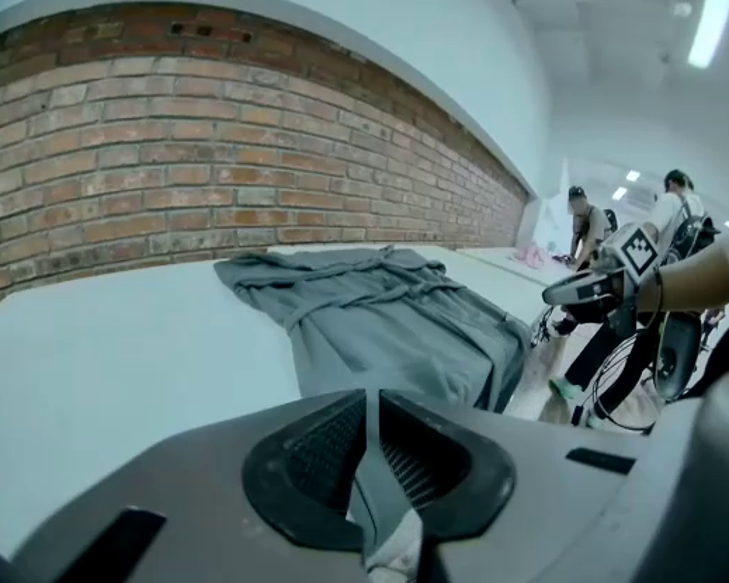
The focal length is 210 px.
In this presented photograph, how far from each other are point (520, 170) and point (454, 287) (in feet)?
5.80

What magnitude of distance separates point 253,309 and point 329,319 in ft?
0.45

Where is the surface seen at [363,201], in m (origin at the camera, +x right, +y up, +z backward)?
(-0.007, 0.348, -0.780)

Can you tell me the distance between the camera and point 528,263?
3.156 feet

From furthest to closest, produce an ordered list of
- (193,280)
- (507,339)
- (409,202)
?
(409,202) > (193,280) > (507,339)

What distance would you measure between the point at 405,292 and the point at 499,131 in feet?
4.45

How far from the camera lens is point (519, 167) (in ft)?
4.30

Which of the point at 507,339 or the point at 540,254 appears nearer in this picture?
the point at 507,339

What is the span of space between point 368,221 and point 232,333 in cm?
70.3

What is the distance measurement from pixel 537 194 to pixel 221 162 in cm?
296.2

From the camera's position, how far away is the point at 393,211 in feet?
2.94

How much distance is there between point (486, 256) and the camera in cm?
98.3

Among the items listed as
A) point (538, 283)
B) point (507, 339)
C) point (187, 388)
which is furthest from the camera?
point (538, 283)

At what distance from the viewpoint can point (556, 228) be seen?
2.13m

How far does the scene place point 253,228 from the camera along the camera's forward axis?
1.906 ft

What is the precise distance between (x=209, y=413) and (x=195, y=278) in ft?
1.11

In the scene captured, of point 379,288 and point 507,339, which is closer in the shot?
point 507,339

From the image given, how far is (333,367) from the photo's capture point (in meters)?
0.20

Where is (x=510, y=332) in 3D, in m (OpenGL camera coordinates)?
(0.236, -0.067, -0.298)

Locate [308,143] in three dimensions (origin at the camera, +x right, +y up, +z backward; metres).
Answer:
(-0.177, 0.456, -0.567)

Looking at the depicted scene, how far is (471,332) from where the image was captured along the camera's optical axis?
28.2cm

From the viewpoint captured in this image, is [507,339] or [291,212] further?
[291,212]

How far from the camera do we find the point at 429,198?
3.305 feet
